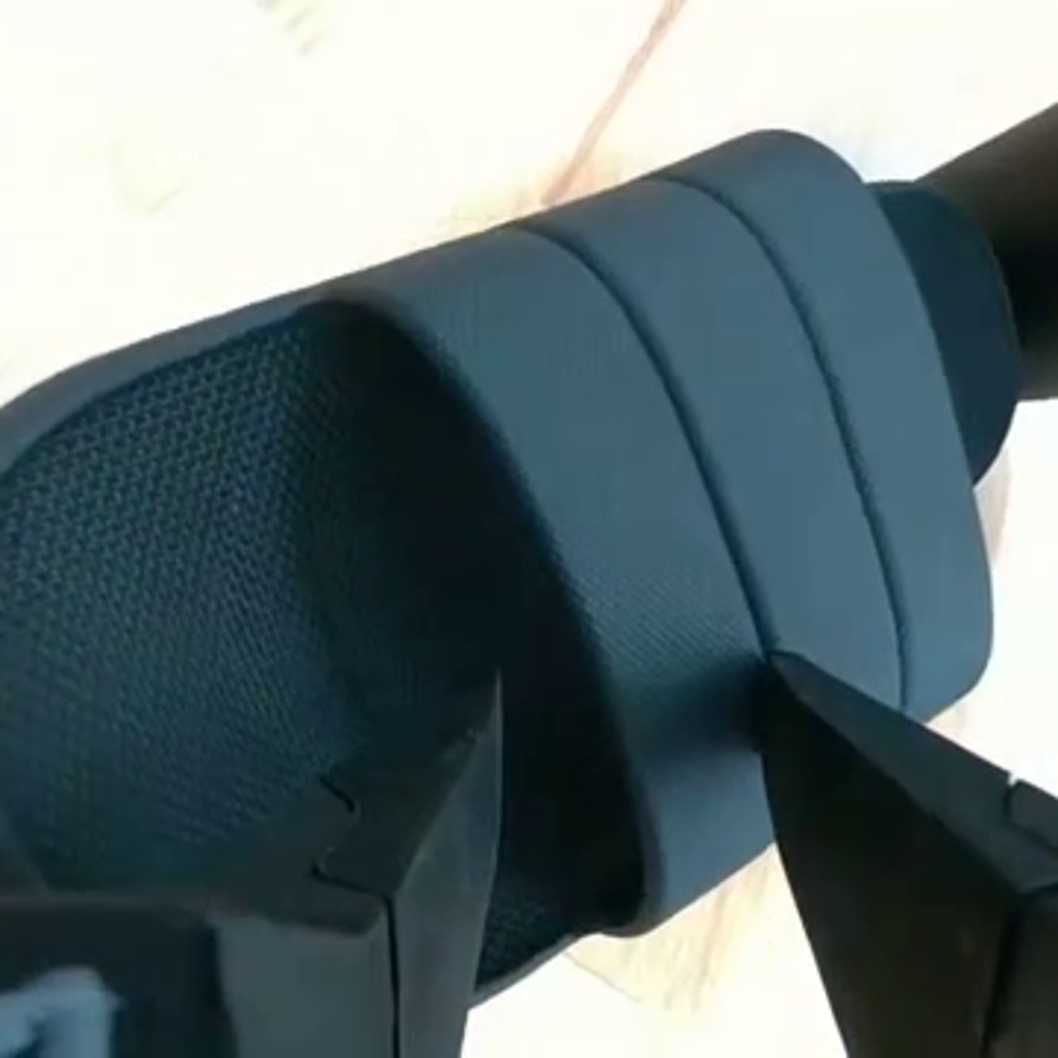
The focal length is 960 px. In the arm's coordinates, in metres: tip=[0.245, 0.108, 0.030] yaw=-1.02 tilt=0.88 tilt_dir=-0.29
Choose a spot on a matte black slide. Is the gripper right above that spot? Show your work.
Matte black slide: at (562, 459)
Spot straight below the gripper: (627, 695)
Gap right in the picture ≈ -0.013 m
Gap up in the picture ≈ 0.024 m
Picture right, in the arm's axes = (cos(yaw), sin(yaw)) = (cos(-1.02), sin(-1.02)) = (0.523, -0.852)
Picture up, in the arm's axes = (-sin(yaw), cos(yaw)) = (0.852, 0.523)
Move = gap right × picture right + gap up × picture up = -0.013 × (0.523, -0.852) + 0.024 × (0.852, 0.523) = (0.014, 0.024) m
New position = tip + move = (0.245, 0.108) + (0.014, 0.024) = (0.259, 0.132) m
Distance to move = √(0.014² + 0.024²) = 0.028 m
Lined up (within 0.02 m)? 0.028 ≥ 0.02, so no
